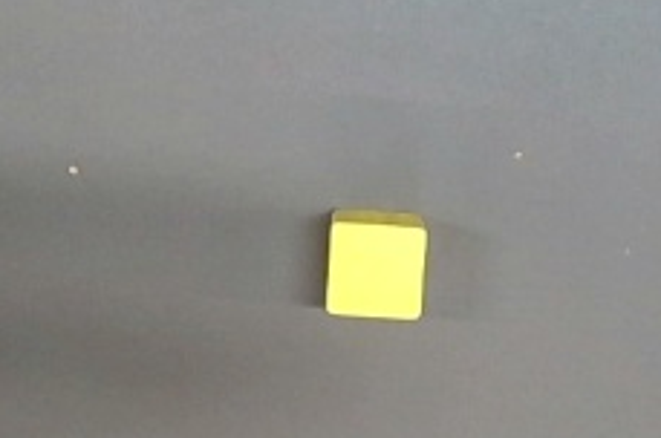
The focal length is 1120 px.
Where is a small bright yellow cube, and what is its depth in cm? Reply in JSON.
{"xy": [379, 249], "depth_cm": 57.4}
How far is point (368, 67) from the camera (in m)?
0.613
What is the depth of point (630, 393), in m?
0.636
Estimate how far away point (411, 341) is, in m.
0.636
